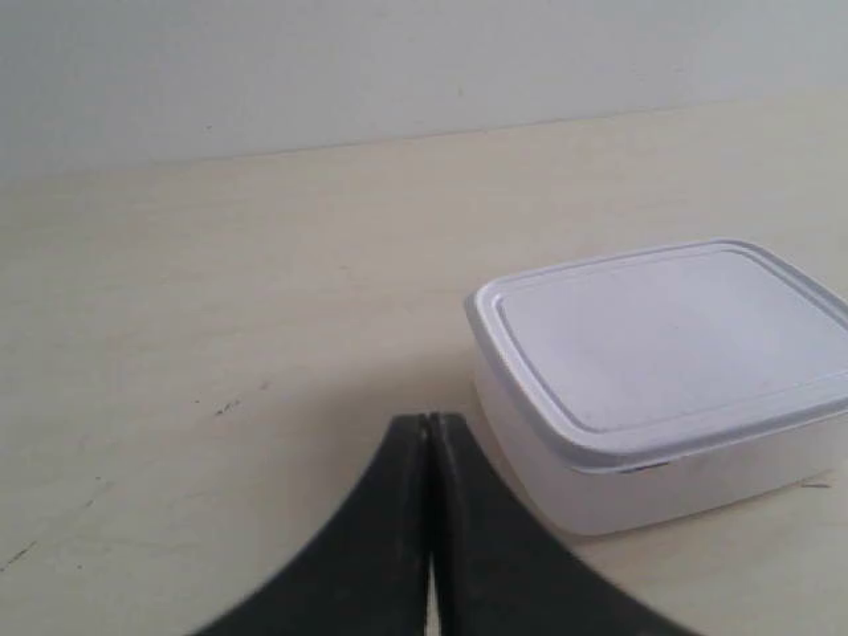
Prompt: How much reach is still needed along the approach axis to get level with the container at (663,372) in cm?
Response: 16.7

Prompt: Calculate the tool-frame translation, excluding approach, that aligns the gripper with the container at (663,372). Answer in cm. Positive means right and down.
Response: 10.9, 7.0

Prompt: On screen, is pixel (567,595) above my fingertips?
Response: no

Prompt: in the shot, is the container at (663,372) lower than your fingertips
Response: no

